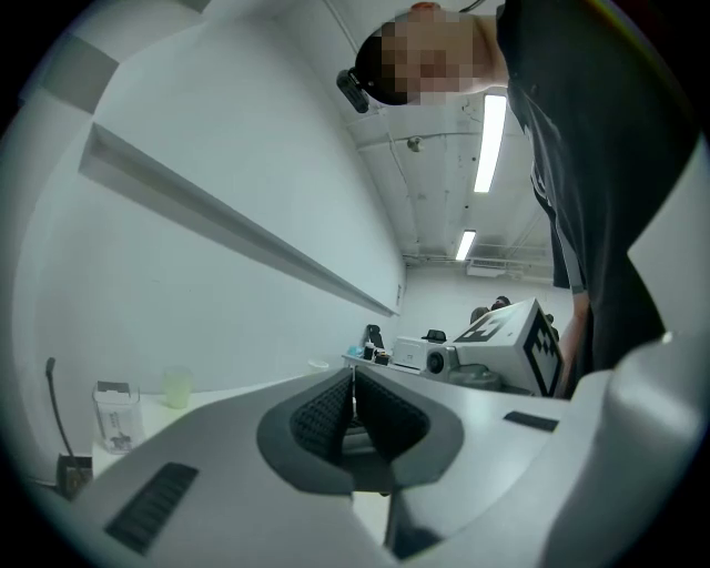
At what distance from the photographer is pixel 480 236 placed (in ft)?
11.046

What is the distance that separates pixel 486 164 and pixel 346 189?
1.593 meters

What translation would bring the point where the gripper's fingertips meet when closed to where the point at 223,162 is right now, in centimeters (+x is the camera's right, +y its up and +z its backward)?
(-63.4, 64.1, -45.9)

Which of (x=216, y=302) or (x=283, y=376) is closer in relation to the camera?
(x=216, y=302)

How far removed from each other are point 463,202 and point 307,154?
2.834 meters

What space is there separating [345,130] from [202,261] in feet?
6.320

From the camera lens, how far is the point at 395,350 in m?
1.460

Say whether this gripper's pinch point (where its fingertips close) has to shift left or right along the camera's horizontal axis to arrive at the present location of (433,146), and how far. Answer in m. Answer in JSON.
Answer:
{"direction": "right", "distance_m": 1.037}

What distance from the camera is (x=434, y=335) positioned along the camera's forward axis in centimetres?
275.6

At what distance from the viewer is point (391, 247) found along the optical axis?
136.11 inches

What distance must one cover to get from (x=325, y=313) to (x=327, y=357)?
0.525m

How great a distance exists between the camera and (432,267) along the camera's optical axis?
197.93 inches

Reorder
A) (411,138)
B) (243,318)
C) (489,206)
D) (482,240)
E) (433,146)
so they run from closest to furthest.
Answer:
(243,318)
(411,138)
(433,146)
(489,206)
(482,240)

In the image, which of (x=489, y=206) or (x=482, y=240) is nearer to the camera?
(x=489, y=206)

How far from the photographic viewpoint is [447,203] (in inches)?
106.34

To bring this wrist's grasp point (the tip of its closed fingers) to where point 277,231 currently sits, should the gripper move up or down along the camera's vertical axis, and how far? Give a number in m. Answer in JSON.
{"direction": "up", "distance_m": 0.381}

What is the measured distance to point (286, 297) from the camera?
1195mm

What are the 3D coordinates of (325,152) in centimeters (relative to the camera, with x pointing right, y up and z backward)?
(-25.6, 117.9, -124.7)

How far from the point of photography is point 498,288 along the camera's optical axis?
3.996m

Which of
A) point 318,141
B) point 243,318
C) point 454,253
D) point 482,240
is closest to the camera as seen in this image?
point 243,318

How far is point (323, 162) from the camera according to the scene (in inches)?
49.10

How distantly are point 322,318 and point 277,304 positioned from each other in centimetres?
58.0

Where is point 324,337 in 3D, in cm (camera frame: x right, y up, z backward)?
(-31.1, -54.8, -167.6)

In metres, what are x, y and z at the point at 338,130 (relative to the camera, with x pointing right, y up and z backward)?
(-0.161, 1.611, -1.367)

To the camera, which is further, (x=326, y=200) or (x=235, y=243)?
(x=326, y=200)

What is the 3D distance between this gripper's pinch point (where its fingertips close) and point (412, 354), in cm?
146.7

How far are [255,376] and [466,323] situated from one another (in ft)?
16.442
